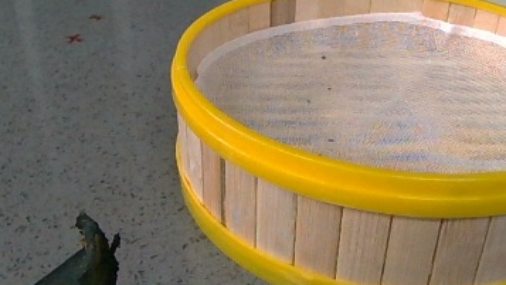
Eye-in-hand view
**How much left-right adjustment before the fingers are lined up with the steamer basket located at <396, 146>?
[A] right 41 mm
[B] left 41 mm**
[A]

**The steamer basket located at <396, 146> — how far ahead of the fingertips along the approach axis?
[A] 321 mm
[B] 162 mm**
[B]

